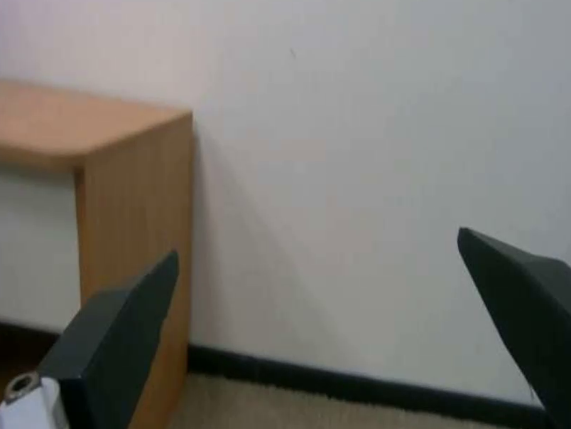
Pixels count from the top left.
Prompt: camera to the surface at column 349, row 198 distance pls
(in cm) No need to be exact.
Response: 66

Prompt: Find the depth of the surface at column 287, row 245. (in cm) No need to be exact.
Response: 70

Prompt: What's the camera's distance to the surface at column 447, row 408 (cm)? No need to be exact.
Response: 75

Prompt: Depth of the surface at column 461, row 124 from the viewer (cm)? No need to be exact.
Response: 61

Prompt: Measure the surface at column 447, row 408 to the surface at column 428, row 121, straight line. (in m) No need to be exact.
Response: 0.47

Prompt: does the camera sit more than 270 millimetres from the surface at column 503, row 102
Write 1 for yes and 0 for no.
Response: 1

